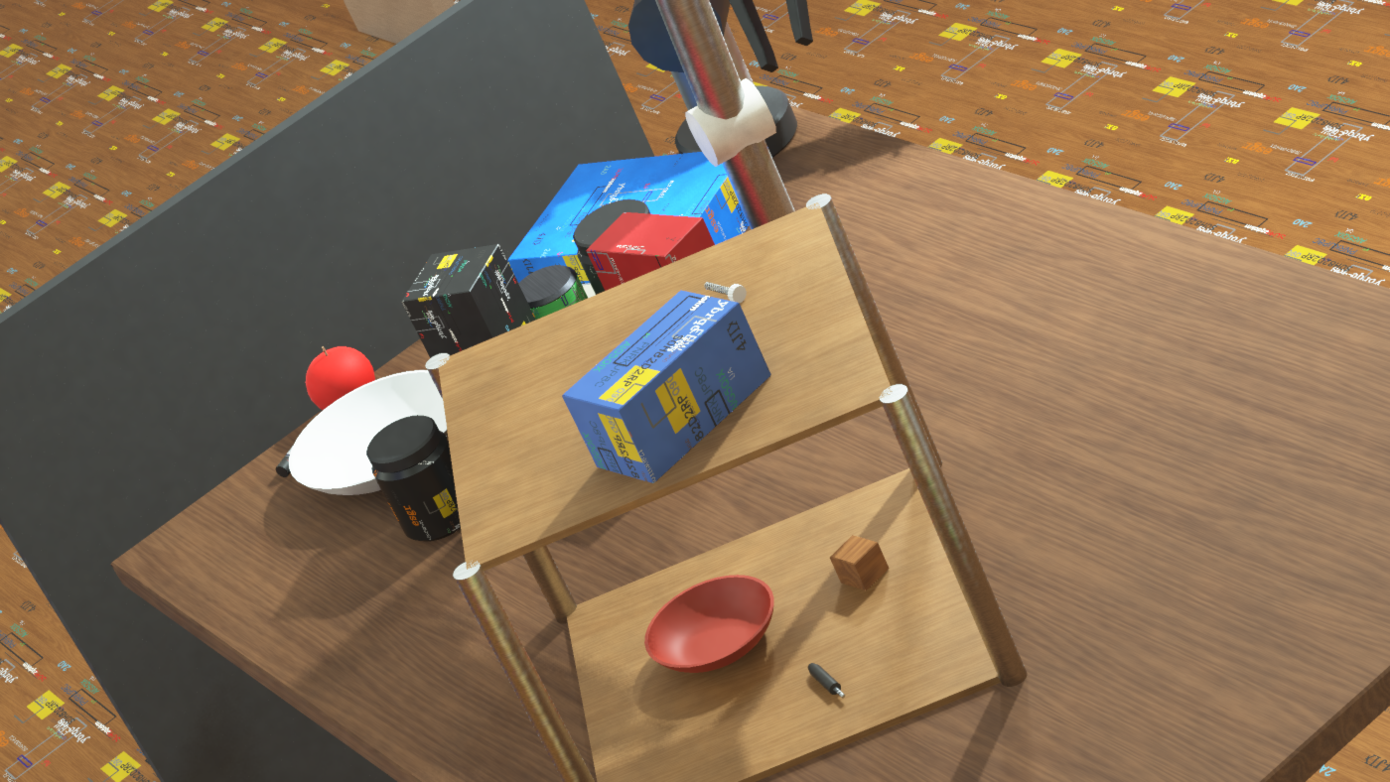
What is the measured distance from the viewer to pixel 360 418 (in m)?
3.092

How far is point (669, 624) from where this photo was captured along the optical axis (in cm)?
260.6

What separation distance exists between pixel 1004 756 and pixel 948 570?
241 millimetres

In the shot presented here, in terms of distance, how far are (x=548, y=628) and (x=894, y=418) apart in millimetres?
539

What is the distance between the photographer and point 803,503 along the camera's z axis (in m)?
2.718

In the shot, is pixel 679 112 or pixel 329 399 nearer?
pixel 329 399

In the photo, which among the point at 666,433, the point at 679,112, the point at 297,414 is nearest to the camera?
the point at 666,433

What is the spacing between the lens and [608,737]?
99.99 inches

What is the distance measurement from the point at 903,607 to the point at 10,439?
1.217m

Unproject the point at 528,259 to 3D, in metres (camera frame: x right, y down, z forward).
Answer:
(-0.165, -0.130, 3.140)

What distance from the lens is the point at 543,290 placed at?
2.941 metres

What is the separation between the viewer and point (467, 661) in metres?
2.716

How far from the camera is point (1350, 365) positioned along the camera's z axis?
2.581 meters

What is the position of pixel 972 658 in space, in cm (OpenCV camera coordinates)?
(21.4, 20.7, 244.6)

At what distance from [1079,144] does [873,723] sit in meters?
2.503

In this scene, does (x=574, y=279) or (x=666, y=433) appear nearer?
(x=666, y=433)

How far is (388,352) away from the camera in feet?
11.768
